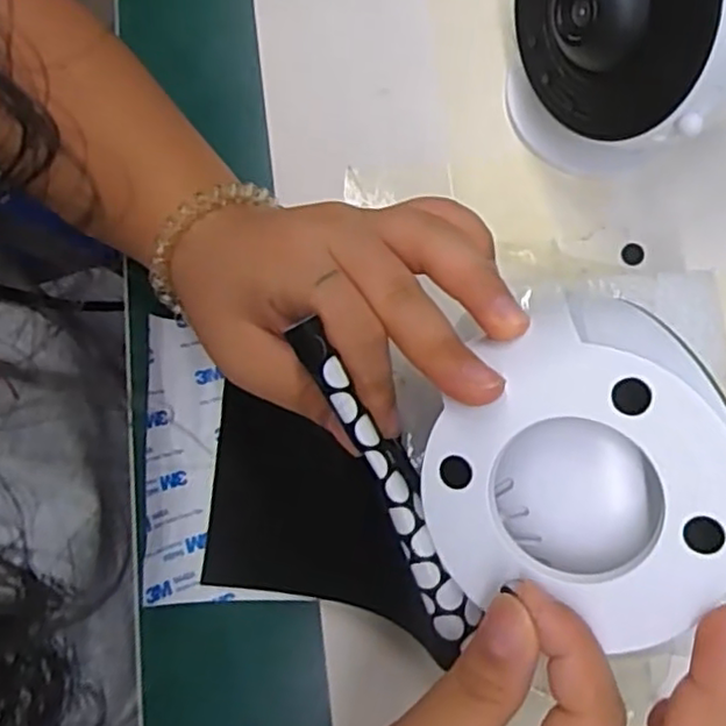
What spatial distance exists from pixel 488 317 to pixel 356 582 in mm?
152

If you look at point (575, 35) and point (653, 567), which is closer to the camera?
point (653, 567)

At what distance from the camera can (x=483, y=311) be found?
8.20 inches

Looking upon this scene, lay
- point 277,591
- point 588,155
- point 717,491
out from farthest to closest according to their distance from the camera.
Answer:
point 588,155 > point 277,591 > point 717,491

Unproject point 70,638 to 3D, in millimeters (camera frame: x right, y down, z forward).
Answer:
(-115, 109, 282)

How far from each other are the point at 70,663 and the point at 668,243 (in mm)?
310

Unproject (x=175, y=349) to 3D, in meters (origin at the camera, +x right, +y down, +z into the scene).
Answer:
(-0.085, -0.006, 0.324)

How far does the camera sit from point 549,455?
217 millimetres

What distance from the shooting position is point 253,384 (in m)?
0.244

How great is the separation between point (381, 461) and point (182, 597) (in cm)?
14.2

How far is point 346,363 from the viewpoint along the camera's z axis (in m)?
0.212

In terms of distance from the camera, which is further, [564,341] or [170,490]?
[170,490]

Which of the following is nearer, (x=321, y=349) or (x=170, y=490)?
(x=321, y=349)

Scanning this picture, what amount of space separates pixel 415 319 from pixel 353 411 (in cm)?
3.3

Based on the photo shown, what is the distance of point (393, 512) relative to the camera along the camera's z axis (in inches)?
8.42

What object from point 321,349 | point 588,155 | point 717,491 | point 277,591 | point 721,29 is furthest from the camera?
point 588,155

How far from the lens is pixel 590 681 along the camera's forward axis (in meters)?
0.183

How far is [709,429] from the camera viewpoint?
18.2 centimetres

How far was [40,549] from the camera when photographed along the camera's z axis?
280mm

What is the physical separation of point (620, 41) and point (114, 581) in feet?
0.995

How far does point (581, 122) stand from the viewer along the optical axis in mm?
299

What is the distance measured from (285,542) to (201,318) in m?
0.117

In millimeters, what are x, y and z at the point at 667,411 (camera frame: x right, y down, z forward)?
(79, 13, 186)
